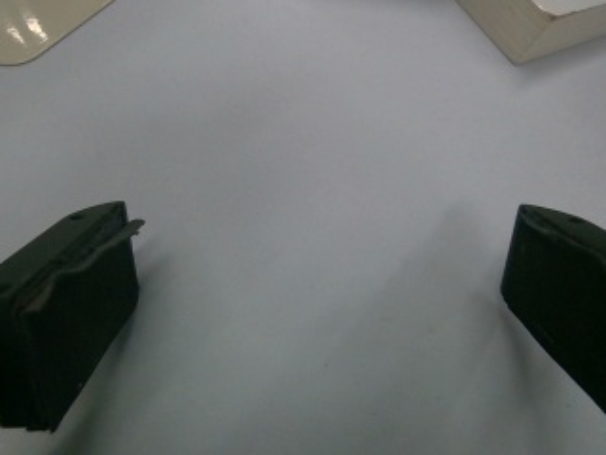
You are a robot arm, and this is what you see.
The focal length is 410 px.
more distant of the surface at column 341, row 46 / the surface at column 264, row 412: surface at column 341, row 46
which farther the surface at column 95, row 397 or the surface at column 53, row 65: surface at column 53, row 65
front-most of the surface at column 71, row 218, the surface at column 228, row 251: surface at column 71, row 218
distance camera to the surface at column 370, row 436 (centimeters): 9
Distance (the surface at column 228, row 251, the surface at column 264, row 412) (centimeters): 4
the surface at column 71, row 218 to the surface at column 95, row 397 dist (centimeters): 4
